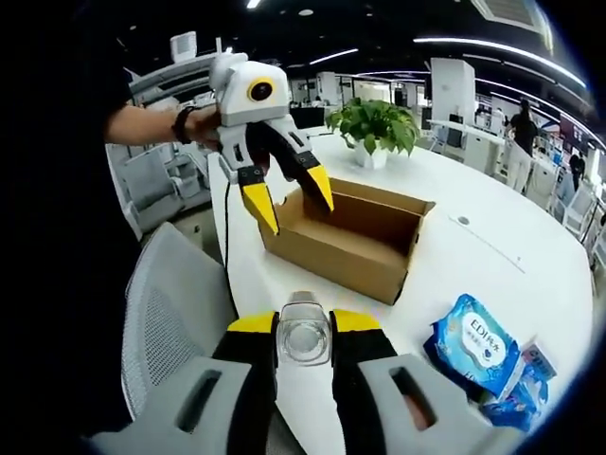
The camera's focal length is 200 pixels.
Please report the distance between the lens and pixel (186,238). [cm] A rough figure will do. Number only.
34

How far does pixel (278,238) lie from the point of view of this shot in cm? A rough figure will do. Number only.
38

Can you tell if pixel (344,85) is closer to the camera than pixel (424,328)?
No.

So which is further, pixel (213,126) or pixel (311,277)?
pixel (311,277)

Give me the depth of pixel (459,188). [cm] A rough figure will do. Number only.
57

